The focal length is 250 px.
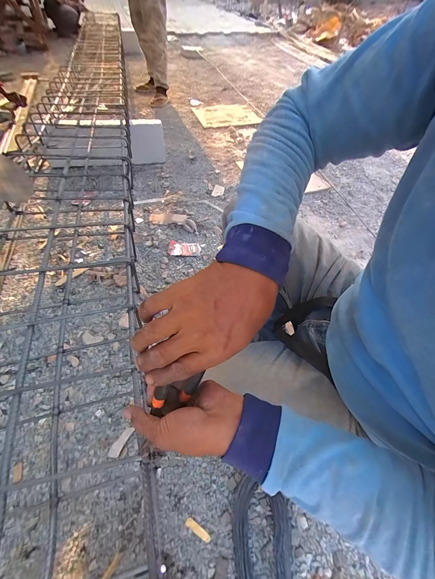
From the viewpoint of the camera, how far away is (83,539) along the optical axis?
0.51 metres

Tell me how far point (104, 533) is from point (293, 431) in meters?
0.53

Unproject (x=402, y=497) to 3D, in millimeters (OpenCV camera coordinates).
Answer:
(157, 177, 216)

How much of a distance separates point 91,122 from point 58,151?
36.5 cm

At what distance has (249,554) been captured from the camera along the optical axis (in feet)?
1.65

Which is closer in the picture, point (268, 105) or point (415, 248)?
point (415, 248)

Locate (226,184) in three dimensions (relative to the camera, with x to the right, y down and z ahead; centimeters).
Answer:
(4.7, -56.1, 135.3)

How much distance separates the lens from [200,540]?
0.51 metres

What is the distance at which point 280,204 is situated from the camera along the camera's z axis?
248 mm

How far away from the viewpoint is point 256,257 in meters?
0.22

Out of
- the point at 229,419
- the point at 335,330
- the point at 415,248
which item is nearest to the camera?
the point at 415,248

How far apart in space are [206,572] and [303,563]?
0.620 feet

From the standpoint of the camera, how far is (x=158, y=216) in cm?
113.4

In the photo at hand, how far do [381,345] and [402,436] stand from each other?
0.12 meters

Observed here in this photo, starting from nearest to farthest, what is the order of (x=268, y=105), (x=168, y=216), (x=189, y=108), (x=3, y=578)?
(x=3, y=578) < (x=168, y=216) < (x=189, y=108) < (x=268, y=105)

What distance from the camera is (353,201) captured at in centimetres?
131.5

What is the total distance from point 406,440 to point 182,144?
179.6 centimetres

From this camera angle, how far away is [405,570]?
0.20 metres

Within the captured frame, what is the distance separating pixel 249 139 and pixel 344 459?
1936mm

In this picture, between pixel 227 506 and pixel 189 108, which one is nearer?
pixel 227 506

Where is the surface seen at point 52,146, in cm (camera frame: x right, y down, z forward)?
(-70.4, -61.1, 108.4)

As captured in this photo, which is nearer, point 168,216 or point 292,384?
point 292,384

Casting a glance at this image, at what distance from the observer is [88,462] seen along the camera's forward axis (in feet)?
1.91
